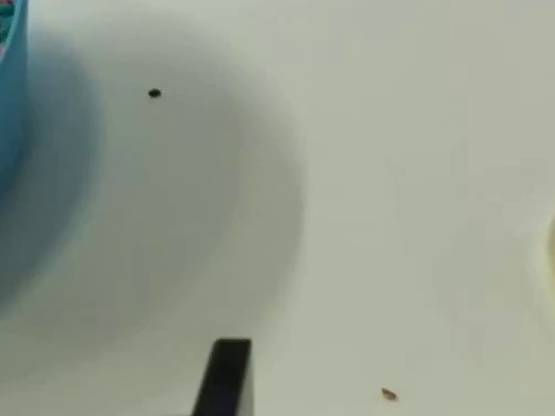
**Report the depth value at pixel (457, 397). No need to be exact.**
~244 mm

**Compute the norm of the vector from pixel (97, 51) to pixel (547, 294). No need to be exact.**
~205 mm

**What's the depth of pixel (87, 319) in this frame? No need to be exact.**
~280 mm

**What's the camera depth reading for pixel (463, 199)? No need to be exact.**
~282 mm

**please estimate depth for pixel (521, 356)
No need to be exact.**
~248 mm

**Find the real distance, not the image one, between pixel (384, 249) and pixel (457, 397). No need to be exact.**
~58 mm

**How far is pixel (97, 51) from where the picture was taken? No need to be exact.**
~345 mm

**Tell me the distance from the viewpoint to pixel (547, 294). No need to be exact.**
~258 mm

